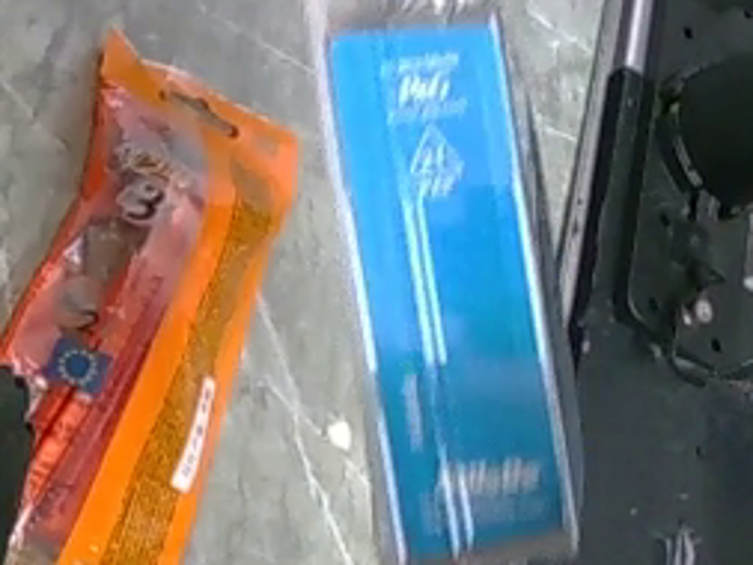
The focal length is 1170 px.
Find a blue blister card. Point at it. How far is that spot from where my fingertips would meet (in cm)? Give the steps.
Where the fingertips would meet: at (360, 401), depth ≈ 14.9 cm
Blue blister card: at (453, 298), depth ≈ 14.2 cm
Forward = object depth - fingertip depth = 14.2 - 14.9 = -0.7 cm
Right of the fingertips ≈ 1.2 cm
Down from the fingertips ≈ -1.3 cm
Total distance = √(forward² + right² + down²) = √((-0.7)² + 1.2² + (-1.3)²) = 1.9 cm
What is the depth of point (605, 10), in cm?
51.5
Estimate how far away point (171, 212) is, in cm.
32.3
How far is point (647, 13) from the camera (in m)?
0.522
